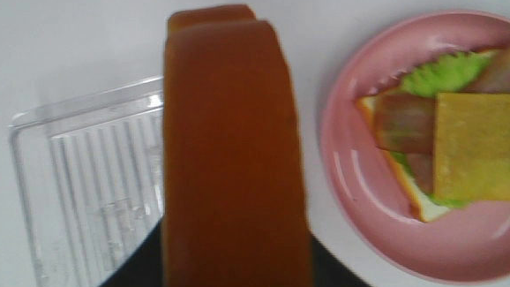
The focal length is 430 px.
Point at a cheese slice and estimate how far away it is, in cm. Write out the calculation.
Pixel: (471, 160)
Opposite edges: (472, 94), (472, 200)
Size in pixels = 200 - 94 = 106 px
Actual size ~ 7.8 cm
Distance = focal length * actual size / size in pixels = 430 * 7.8 / 106 = 31.6 cm
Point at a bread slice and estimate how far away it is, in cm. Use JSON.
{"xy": [424, 209], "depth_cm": 33.2}
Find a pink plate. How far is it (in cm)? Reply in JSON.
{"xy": [463, 246], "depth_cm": 34.6}
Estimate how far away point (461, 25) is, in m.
0.347
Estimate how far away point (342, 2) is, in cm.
37.0
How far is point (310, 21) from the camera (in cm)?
37.0
